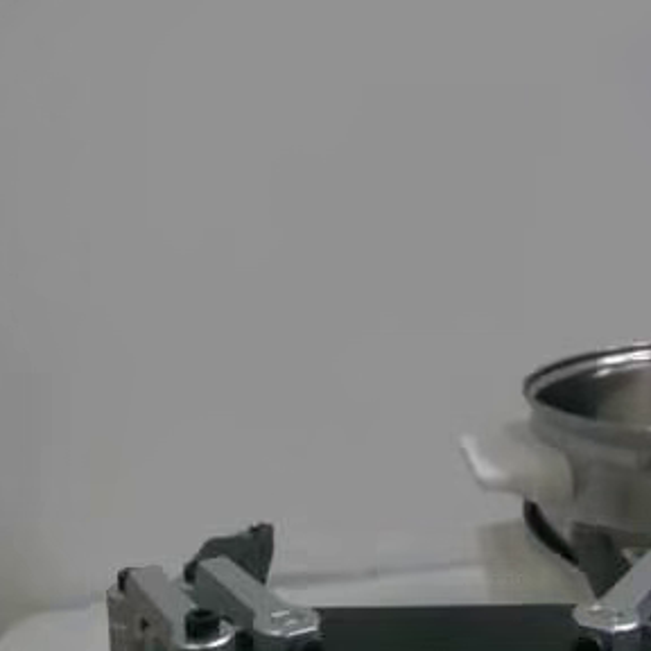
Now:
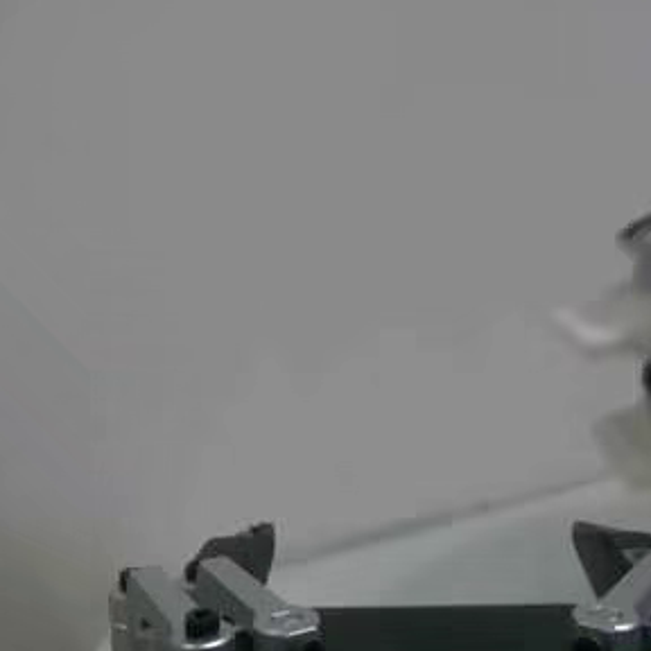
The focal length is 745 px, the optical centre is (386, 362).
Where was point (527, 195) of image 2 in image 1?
[465, 304]
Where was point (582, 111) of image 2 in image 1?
[524, 242]
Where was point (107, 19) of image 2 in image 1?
[121, 74]
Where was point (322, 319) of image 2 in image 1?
[263, 378]
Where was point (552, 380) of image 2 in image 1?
[457, 469]
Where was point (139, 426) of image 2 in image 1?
[73, 443]
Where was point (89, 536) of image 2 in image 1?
[3, 538]
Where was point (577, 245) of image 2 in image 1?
[500, 355]
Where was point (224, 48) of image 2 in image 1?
[223, 123]
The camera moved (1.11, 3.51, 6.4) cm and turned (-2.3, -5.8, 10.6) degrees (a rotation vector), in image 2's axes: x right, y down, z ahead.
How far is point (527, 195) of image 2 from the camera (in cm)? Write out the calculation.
Match in image 1: (465, 304)
Lens distortion: small
Corrected for the turn = (465, 304) rotated by (2.3, 5.8, -10.6) degrees = (527, 252)
Shift in y = 252 - 195 = 57 px
Pixels from centre = 252 - 362 = -110 px
Depth = (focal length * move down - pixels from centre * move ahead) / shift = (745 * 3.51 - (-110) * 6.4) / 57 = (2614.95 - (-704)) / 57 = 3318.95 / 57 = 58.2 cm
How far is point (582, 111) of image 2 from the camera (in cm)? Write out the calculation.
Match in image 1: (524, 242)
Lens distortion: small
Corrected for the turn = (524, 242) rotated by (2.3, 5.8, -10.6) degrees = (576, 177)
Shift in y = 177 - 111 = 66 px
Pixels from centre = 177 - 362 = -185 px
Depth = (focal length * move down - pixels from centre * move ahead) / shift = (745 * 3.51 - (-185) * 6.4) / 66 = (2614.95 - (-1184)) / 66 = 3798.95 / 66 = 57.6 cm
